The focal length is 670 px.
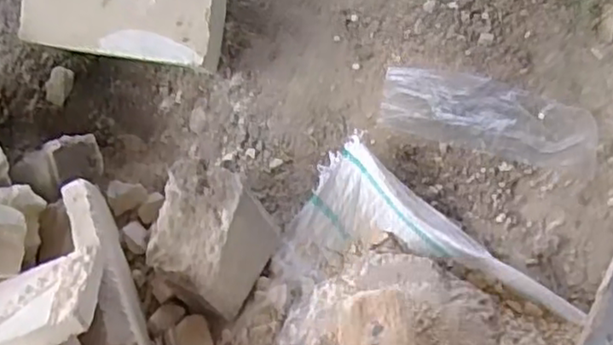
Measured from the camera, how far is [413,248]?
676 mm

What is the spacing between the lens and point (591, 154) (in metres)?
0.731

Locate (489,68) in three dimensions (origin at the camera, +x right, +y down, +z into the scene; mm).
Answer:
(210, -119, 764)

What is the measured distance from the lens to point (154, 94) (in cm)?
77.6

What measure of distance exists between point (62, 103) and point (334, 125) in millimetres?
311

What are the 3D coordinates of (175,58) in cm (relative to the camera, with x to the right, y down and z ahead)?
(-14.0, -12.2, 71.3)

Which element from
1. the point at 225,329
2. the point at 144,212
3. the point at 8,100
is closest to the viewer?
the point at 225,329

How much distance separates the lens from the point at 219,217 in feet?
1.983

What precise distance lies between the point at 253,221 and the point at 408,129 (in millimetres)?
220

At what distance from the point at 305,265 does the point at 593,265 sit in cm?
29.4

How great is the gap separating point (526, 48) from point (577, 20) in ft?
0.266

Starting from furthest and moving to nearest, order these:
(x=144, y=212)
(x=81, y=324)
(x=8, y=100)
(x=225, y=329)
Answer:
(x=8, y=100) → (x=144, y=212) → (x=225, y=329) → (x=81, y=324)

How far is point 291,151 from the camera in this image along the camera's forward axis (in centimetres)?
73.8

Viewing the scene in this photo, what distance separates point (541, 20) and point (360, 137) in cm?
29.9

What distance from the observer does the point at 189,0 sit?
27.68 inches

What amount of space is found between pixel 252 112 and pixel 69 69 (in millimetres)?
220

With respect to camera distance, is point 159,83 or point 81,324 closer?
point 81,324

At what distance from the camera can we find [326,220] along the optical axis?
67.2 cm

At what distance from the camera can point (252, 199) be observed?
0.621 meters

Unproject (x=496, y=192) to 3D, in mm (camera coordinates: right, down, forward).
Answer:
(204, 21, 713)

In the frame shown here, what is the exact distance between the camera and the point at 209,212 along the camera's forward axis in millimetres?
604

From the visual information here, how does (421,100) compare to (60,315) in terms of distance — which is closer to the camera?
(60,315)

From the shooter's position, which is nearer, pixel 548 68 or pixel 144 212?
pixel 144 212
